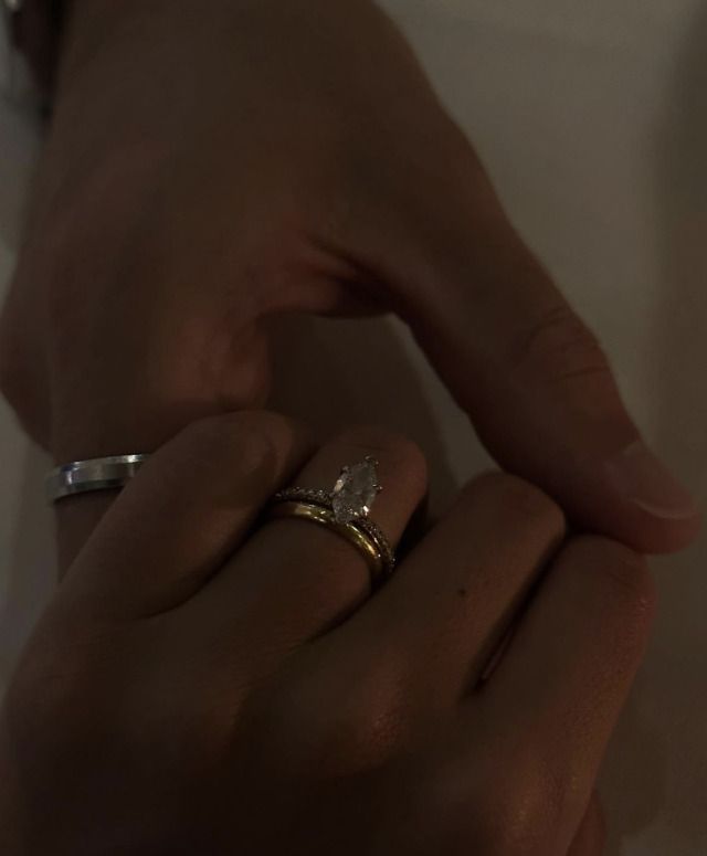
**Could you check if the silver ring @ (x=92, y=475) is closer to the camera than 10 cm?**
no

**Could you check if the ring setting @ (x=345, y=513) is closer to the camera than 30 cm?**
yes

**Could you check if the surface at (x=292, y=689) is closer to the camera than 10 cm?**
no

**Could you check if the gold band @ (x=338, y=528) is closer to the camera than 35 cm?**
yes

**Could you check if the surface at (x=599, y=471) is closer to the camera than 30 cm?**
yes

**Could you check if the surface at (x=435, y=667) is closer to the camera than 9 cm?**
no

